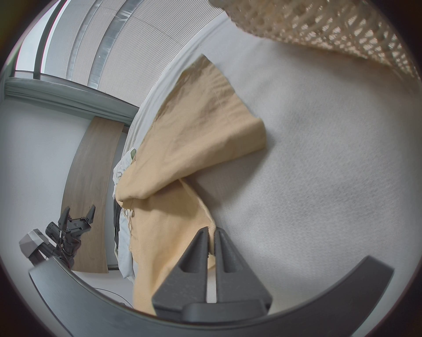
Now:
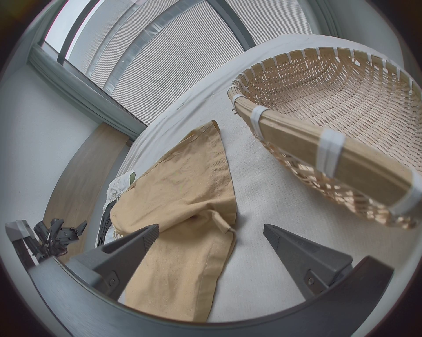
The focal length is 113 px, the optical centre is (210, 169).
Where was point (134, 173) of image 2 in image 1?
[134, 149]
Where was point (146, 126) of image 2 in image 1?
[139, 106]
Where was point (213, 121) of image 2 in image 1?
[204, 55]
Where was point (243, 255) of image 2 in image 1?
[274, 167]
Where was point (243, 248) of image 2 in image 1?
[272, 155]
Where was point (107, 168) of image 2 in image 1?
[110, 159]
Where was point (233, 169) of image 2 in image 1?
[234, 81]
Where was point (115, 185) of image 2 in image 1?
[118, 167]
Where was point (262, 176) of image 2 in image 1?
[270, 72]
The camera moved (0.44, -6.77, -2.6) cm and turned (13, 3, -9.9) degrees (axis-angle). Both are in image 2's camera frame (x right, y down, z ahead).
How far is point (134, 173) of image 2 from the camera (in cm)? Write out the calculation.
Match in image 1: (134, 149)
Lens distortion: too large to triangulate
Depth by eye ~ 48.8 cm
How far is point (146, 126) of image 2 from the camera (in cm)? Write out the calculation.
Match in image 1: (139, 106)
Lens distortion: too large to triangulate
Depth by eye ~ 119.3 cm
